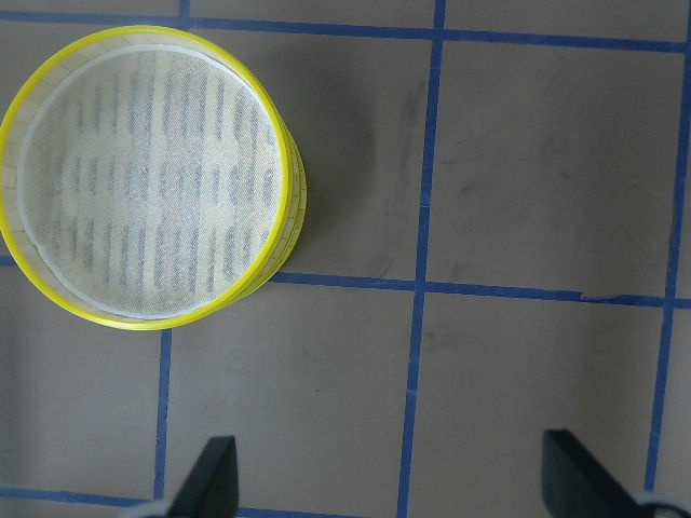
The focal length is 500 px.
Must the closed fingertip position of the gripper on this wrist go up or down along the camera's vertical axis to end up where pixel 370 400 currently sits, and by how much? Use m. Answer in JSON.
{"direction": "down", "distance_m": 0.082}

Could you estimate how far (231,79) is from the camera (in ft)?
1.27

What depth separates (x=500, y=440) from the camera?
48.6 cm

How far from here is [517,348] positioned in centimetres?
48.1

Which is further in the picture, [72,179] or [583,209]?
[583,209]

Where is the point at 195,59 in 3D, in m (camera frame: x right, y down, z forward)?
(-0.121, -0.152, 0.386)

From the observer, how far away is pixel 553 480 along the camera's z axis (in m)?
0.14

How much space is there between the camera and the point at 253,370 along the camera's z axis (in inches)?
19.30

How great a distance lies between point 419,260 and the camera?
0.48m

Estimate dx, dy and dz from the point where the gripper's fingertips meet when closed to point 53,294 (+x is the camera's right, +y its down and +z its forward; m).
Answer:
(-0.227, -0.032, 0.201)

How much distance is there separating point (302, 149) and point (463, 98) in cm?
15.9

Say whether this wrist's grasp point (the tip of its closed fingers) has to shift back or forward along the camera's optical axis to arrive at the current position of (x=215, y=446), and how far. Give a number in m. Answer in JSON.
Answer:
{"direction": "back", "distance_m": 0.023}

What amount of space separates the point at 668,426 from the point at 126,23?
0.65m

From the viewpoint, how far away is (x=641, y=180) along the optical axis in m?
0.47

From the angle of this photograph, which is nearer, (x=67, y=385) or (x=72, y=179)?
(x=72, y=179)

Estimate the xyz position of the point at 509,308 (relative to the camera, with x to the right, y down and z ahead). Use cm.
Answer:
(15.1, 5.0, 48.0)

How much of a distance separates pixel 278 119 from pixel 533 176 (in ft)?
0.83

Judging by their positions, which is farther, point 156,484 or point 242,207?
point 156,484

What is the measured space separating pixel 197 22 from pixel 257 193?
20.6cm

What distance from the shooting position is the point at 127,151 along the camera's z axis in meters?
0.39

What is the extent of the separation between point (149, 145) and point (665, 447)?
1.792ft

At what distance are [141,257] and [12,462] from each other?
295 mm

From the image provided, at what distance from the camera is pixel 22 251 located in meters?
0.36

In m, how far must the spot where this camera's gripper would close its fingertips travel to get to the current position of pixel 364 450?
0.36

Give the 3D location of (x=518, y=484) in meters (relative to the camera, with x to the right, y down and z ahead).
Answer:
(0.163, 0.224, 0.488)
